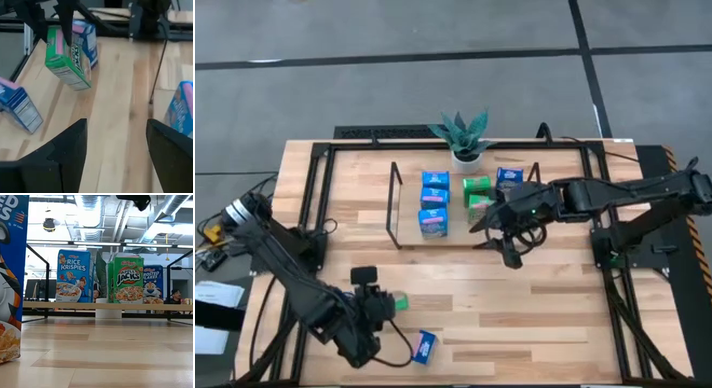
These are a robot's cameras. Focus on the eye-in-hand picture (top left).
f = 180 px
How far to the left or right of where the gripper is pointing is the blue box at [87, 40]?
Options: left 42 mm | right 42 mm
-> left 42 mm
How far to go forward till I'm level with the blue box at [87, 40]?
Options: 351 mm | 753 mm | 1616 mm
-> 351 mm
